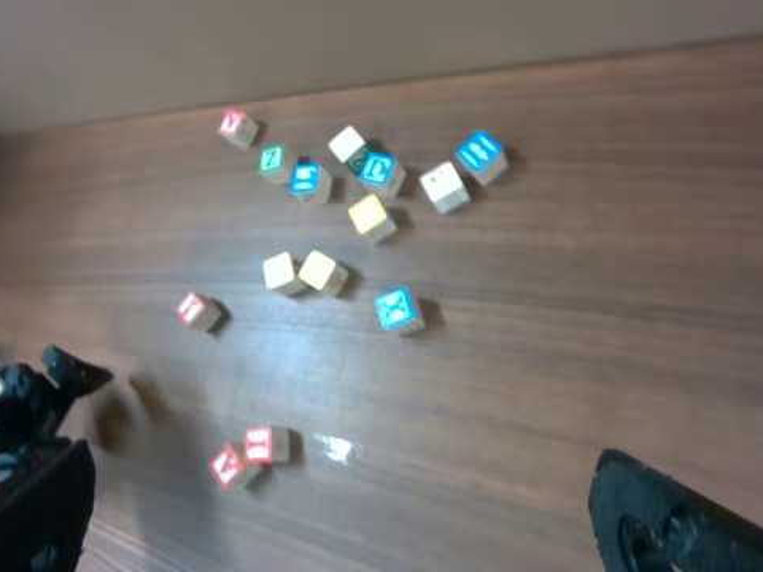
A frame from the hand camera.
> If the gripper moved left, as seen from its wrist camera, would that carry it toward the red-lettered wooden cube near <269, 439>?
yes
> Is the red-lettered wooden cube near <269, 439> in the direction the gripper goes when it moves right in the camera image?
no
